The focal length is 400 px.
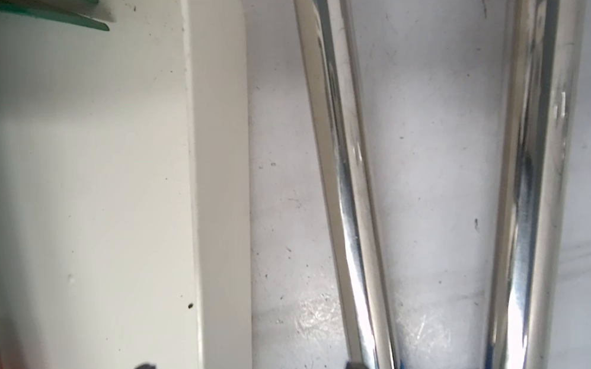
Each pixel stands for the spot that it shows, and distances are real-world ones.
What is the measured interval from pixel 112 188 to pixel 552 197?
0.665 feet

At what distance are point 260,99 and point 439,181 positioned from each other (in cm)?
8.7

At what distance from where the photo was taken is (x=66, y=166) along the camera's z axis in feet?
0.716

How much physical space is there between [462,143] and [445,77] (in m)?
0.026

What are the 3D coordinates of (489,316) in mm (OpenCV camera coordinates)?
(77, 49, 174)

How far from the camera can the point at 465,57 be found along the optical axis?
0.550ft

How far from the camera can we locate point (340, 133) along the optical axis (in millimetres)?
165

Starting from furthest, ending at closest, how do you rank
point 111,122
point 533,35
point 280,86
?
point 111,122 > point 280,86 > point 533,35

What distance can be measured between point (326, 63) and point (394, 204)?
0.221 ft

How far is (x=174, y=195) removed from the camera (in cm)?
20.5

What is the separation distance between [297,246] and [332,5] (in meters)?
0.105

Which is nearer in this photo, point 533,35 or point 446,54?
point 533,35

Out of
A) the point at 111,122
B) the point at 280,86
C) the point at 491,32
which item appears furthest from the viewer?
the point at 111,122

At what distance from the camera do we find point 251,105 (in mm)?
190

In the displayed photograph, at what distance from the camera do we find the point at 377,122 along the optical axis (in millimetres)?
180

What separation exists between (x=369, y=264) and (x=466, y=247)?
44 mm

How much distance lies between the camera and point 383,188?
18.5cm

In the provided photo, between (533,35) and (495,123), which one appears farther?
(495,123)

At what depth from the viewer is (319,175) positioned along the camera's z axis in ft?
0.624

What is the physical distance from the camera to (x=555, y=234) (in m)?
0.159

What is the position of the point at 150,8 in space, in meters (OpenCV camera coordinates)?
(-0.073, -0.082, 0.187)

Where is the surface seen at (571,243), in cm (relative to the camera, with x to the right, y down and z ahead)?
(10.9, 2.1, 17.4)

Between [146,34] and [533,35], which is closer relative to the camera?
[533,35]
